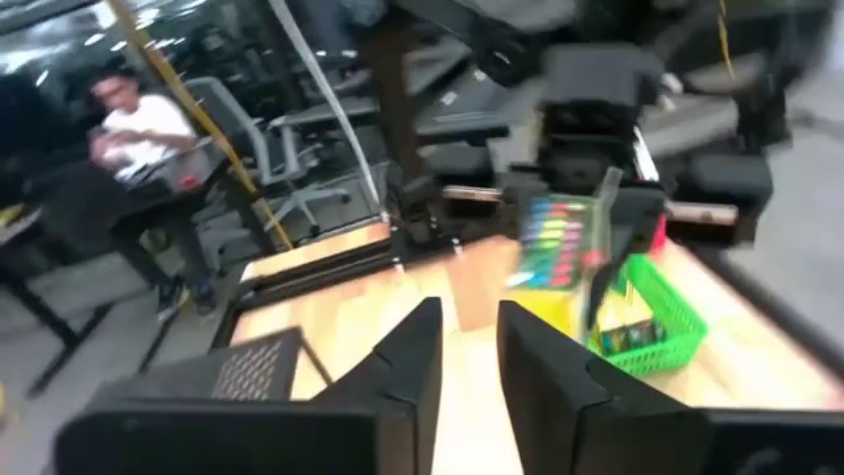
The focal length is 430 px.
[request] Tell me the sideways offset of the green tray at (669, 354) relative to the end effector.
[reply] Estimate: 9.9 inches to the right.
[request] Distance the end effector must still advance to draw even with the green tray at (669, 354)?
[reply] About 11.4 inches along the axis.
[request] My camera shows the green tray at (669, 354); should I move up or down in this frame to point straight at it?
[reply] Down, toward the green tray at (669, 354).
